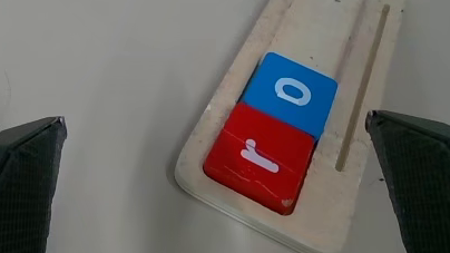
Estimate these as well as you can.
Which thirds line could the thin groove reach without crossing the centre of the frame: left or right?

Right

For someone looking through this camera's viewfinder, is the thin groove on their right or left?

Right

